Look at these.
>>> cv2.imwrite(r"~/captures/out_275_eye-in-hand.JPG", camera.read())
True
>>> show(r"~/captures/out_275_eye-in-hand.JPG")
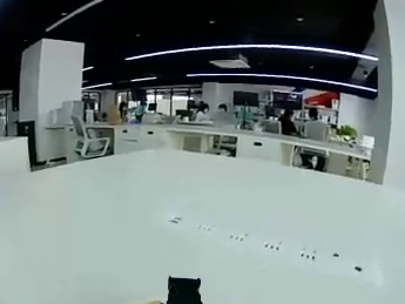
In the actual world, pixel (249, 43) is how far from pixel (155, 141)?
~2.76 metres
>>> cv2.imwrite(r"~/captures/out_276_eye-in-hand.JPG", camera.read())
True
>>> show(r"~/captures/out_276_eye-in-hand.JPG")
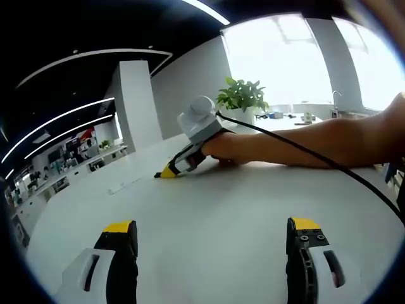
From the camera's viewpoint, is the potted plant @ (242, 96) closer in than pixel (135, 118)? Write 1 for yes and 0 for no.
1
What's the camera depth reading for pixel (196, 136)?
~0.25 metres
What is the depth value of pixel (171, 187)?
~0.27 metres
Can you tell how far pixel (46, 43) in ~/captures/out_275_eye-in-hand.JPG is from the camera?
~3.76 metres
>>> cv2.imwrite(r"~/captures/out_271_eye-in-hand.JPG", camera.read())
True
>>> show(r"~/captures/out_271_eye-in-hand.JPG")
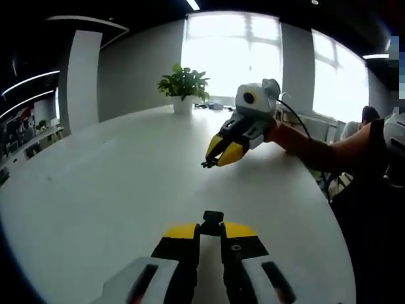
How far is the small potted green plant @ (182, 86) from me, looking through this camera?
~0.82 metres
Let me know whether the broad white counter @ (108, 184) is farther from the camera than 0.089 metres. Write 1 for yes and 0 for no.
1
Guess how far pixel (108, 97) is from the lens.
~2.34 metres
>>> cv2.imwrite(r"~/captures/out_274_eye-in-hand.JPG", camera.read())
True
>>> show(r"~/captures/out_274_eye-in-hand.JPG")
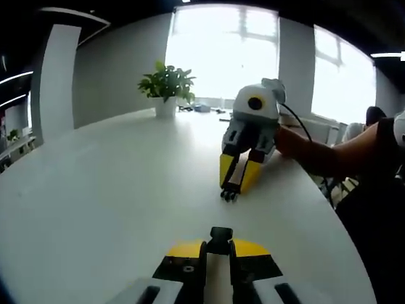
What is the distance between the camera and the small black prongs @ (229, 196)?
~0.19 metres
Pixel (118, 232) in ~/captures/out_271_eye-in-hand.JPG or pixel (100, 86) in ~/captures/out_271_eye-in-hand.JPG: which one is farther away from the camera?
pixel (100, 86) in ~/captures/out_271_eye-in-hand.JPG
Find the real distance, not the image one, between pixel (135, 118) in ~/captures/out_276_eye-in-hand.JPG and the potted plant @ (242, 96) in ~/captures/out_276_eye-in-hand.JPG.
~1.98 metres
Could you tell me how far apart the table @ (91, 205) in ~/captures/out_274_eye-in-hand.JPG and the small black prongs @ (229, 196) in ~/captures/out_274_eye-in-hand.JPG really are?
~0.19 metres
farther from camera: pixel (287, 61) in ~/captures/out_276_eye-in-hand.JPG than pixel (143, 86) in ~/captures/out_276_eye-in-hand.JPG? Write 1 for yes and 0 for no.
0
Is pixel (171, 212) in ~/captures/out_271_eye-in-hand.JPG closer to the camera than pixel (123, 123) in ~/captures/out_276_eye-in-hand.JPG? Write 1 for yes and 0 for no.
1
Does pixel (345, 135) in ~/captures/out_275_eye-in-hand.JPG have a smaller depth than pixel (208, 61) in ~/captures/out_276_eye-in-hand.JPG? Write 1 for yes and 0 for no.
0
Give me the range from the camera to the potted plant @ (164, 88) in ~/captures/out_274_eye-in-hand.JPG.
~0.82 metres
